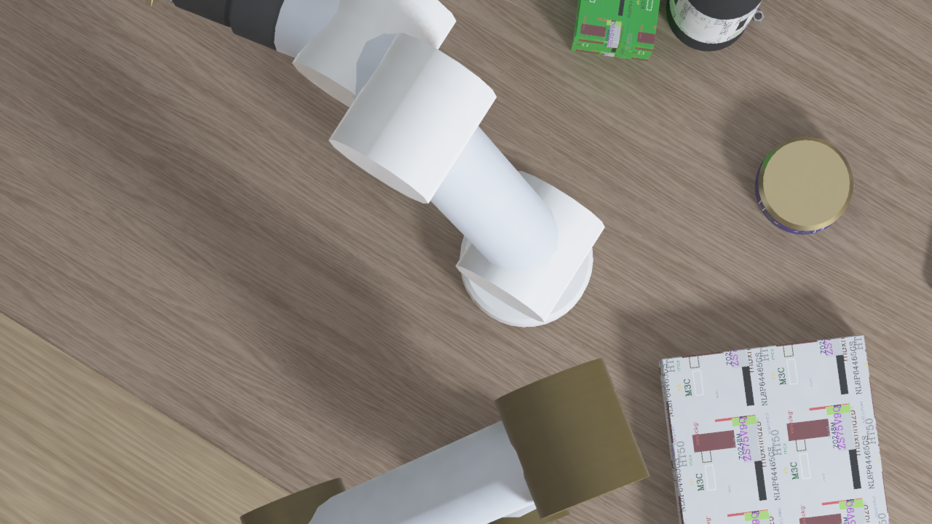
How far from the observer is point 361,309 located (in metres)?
2.717

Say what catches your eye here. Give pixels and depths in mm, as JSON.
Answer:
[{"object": "can", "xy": [804, 185], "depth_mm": 2700}]

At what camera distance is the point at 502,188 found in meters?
2.424

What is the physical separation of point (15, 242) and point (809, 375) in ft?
2.347

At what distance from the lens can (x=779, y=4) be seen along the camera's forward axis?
9.034ft

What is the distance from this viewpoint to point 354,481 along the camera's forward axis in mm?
2699

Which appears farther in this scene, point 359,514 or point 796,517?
point 796,517

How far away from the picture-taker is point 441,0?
9.019 feet

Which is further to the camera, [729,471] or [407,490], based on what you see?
[729,471]

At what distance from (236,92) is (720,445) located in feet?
1.760

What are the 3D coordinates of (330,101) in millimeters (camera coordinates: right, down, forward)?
(-122, -144, 2737)

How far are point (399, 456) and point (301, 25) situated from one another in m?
0.502

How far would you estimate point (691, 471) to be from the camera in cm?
266.7

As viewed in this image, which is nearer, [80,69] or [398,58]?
[398,58]

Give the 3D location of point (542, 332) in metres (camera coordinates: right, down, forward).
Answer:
(0.068, 0.063, 2.717)

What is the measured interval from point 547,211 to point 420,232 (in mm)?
213

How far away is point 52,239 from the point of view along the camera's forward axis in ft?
8.921

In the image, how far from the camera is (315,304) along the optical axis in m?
2.716
